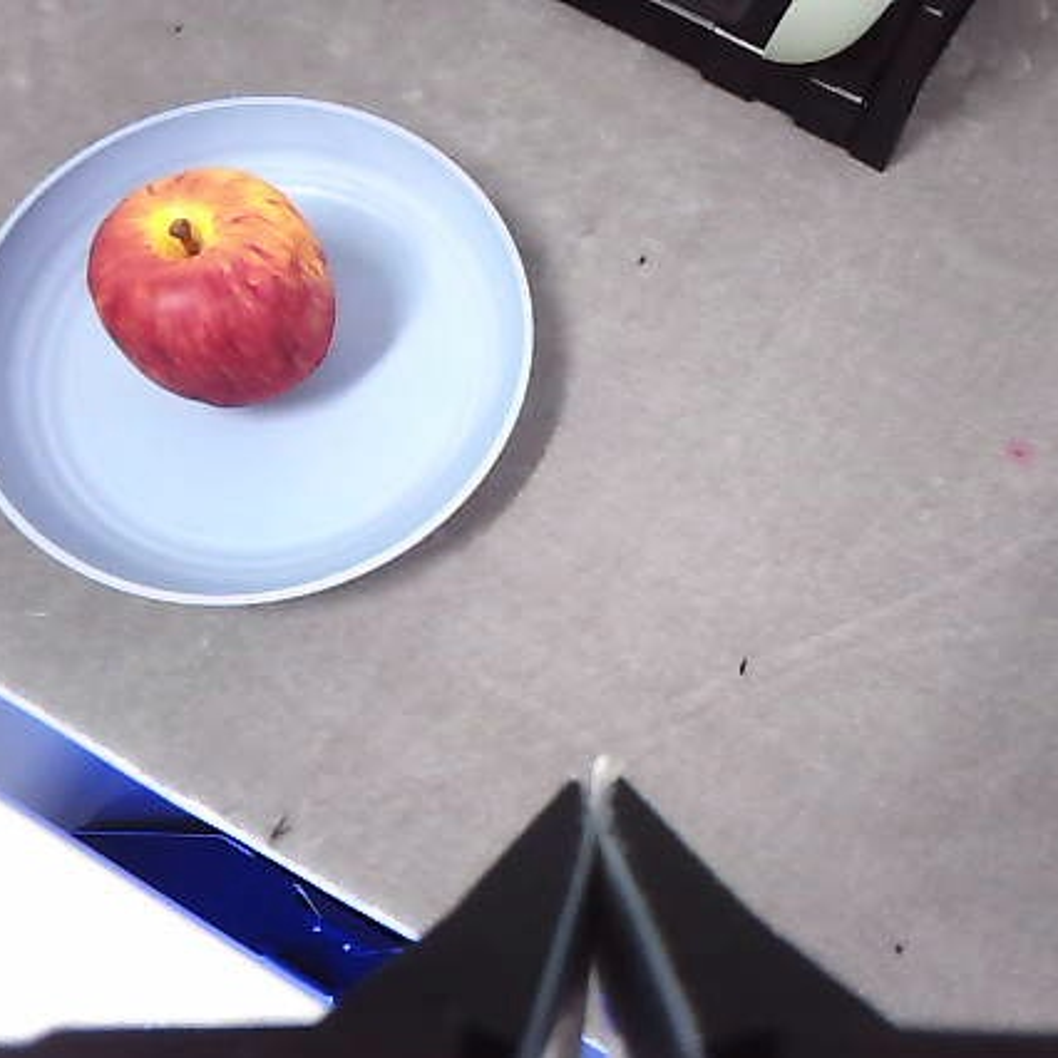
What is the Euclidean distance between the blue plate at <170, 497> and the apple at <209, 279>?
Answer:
Between the blue plate at <170, 497> and the apple at <209, 279>, the distance is 9.1 cm.
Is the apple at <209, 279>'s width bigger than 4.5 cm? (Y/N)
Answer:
Y
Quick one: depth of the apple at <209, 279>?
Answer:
The estimated depth of the apple at <209, 279> from the camera is 33.0 cm.
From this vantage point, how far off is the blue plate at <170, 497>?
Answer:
From where the picture was taken, the blue plate at <170, 497> is about 39.1 cm away.
